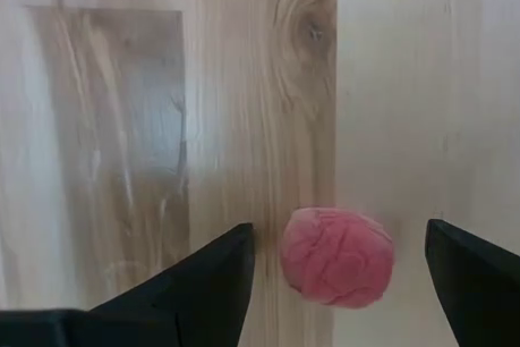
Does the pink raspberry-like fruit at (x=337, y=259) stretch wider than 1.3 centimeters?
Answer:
yep
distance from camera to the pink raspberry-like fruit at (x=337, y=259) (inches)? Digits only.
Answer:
3.7
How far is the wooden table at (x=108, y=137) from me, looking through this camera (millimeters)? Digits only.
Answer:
105
